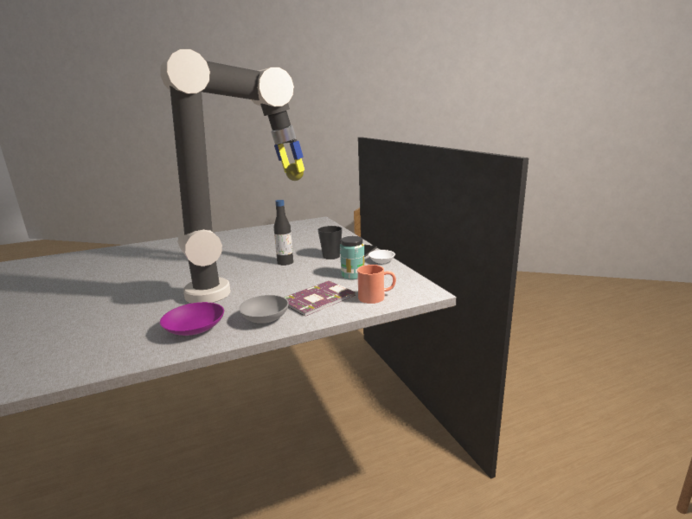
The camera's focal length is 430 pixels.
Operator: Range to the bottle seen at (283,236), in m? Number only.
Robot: 1.50
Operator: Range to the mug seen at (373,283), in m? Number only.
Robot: 1.19
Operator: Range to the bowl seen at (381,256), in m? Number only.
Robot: 1.56
